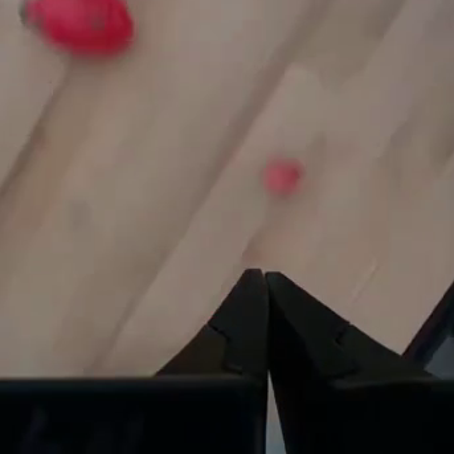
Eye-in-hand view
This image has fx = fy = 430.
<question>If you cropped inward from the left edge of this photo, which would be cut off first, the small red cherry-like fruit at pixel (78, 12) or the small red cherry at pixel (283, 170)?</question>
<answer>the small red cherry-like fruit</answer>
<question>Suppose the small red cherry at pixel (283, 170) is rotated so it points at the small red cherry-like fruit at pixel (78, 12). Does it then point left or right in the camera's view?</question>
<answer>left</answer>
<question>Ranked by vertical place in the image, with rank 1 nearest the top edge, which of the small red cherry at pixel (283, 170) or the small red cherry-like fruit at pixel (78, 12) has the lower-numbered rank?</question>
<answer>the small red cherry-like fruit</answer>
